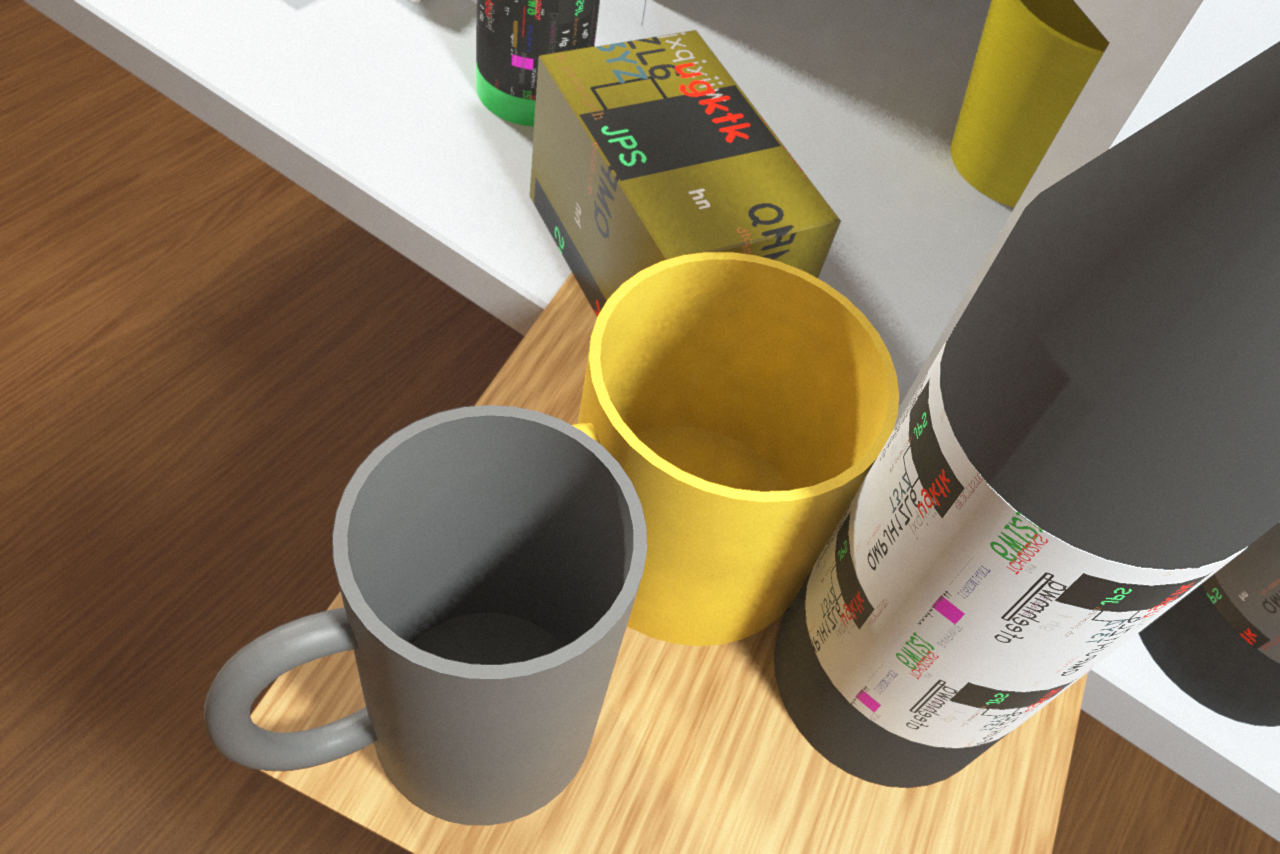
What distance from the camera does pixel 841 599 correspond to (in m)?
0.284

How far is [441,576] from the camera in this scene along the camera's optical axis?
308 mm

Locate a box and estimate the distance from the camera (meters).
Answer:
[663, 165], 0.371 meters

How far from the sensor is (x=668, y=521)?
0.942 feet

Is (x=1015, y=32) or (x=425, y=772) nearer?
(x=425, y=772)

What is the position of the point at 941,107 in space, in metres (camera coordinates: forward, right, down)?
(0.509, 0.148, -0.157)

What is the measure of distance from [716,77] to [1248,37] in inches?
8.36

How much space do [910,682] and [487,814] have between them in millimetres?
124

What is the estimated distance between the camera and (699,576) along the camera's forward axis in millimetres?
306

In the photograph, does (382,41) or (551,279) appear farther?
(382,41)

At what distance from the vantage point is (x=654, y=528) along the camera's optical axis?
11.56 inches

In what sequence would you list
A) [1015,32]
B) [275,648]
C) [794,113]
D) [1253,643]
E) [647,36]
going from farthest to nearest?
[647,36] > [794,113] > [1015,32] > [1253,643] > [275,648]

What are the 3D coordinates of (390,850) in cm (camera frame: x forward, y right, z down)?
(99.9, -24.0, 40.7)

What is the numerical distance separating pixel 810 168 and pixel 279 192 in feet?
3.888

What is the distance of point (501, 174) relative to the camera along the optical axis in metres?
0.465

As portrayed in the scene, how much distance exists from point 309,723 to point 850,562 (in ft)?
0.555

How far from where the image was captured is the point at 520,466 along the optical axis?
0.873 ft

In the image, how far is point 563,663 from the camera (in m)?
0.216
